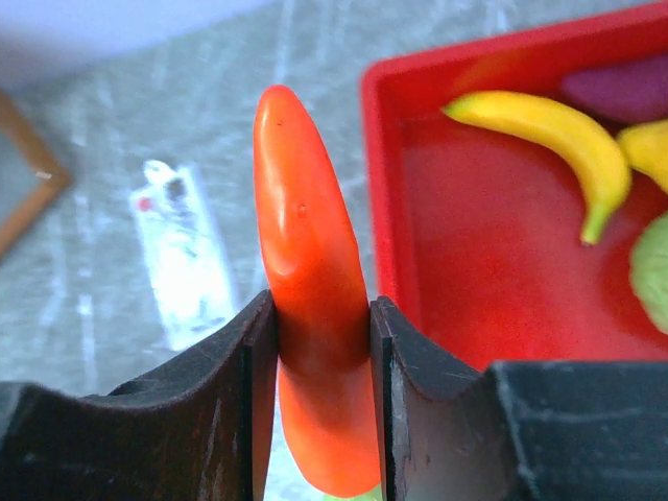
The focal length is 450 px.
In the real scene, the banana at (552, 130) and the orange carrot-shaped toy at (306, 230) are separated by 30.4 cm, point to point.
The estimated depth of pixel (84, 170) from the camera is 51.2 cm.
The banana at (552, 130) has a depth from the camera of 34.8 cm.
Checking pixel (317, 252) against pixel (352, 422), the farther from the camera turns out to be pixel (352, 422).
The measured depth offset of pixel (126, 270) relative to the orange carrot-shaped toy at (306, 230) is 35.6 cm.
